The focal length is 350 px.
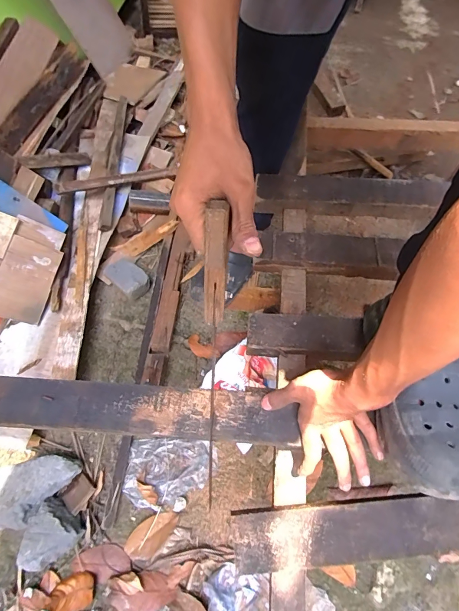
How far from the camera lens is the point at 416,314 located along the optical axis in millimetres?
218

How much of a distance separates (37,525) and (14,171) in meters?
0.81

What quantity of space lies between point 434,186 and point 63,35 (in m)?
1.31

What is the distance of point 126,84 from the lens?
50.56 inches

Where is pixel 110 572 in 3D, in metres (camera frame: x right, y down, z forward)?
(-0.221, 0.497, 0.646)

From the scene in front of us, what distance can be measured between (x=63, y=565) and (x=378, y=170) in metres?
1.30

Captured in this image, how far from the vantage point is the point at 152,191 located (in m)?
1.05

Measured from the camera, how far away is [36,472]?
0.67 metres

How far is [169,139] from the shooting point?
120.1 cm

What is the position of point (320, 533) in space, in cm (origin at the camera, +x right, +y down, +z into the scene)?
(10.7, 26.7, 40.7)

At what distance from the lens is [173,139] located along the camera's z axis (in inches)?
47.32

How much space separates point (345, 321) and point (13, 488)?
2.212ft

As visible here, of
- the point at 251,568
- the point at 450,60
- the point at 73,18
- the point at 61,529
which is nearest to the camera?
the point at 251,568

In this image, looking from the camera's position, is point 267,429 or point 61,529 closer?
point 267,429

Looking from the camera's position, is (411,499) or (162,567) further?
(162,567)

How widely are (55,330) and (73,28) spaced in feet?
3.75

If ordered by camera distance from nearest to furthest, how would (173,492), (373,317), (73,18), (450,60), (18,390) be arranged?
(18,390) < (373,317) < (173,492) < (73,18) < (450,60)

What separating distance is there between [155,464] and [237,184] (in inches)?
25.70

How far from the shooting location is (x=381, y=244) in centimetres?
59.7

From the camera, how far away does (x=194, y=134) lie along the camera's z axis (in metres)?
0.30

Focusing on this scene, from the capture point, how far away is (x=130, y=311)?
2.981 feet

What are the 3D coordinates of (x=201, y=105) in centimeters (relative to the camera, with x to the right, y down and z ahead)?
(-2.3, -17.0, 29.5)
